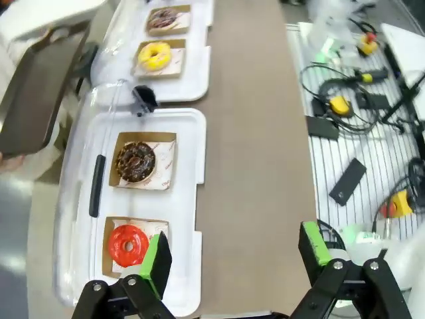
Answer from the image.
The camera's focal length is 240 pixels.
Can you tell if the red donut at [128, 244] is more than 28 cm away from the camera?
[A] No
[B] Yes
[B] Yes
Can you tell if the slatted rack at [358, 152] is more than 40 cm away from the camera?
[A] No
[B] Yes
[B] Yes
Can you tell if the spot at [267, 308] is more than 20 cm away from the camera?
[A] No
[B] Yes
[B] Yes
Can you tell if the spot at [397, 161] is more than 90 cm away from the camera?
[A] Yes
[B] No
[B] No
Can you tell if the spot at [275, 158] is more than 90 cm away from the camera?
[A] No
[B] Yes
[A] No
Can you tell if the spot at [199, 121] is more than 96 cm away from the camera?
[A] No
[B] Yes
[A] No
